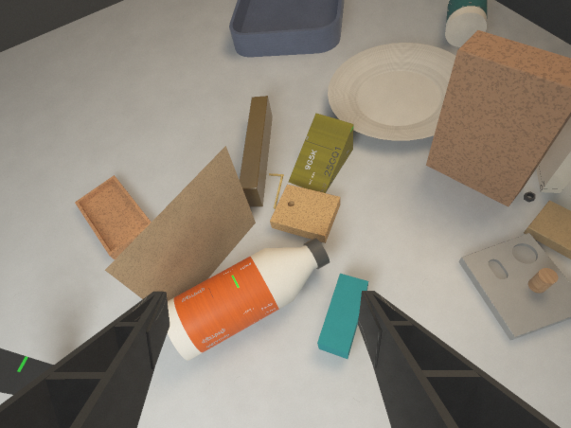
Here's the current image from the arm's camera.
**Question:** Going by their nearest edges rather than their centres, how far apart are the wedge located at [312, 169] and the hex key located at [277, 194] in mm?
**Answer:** 7

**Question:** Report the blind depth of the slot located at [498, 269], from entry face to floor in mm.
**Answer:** 4

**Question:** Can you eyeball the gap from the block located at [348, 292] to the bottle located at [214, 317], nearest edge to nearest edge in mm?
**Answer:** 14

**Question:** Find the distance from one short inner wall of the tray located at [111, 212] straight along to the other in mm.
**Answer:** 103

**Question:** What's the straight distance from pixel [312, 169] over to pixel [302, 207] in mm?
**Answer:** 60

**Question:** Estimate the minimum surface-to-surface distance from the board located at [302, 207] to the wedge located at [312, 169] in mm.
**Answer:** 6

